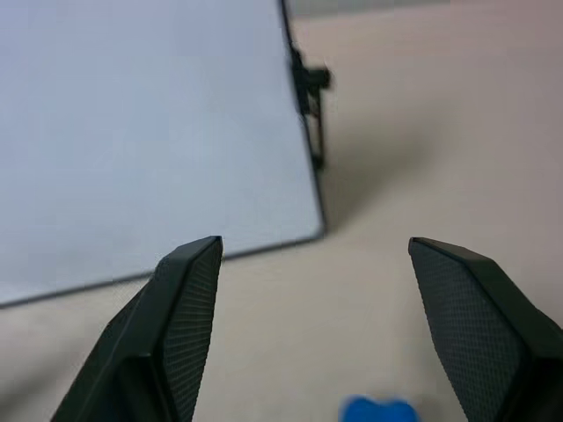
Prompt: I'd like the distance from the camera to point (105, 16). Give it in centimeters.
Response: 16.8 cm

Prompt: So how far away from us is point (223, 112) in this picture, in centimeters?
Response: 20.1 cm

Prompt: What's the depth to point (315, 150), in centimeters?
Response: 22.7 cm

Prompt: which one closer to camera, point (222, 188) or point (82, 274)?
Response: Point (222, 188)

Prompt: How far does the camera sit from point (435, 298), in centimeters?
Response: 8.8 cm

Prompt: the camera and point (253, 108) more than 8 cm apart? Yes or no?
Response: Yes

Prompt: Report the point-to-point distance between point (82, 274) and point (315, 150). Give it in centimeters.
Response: 19.9 cm

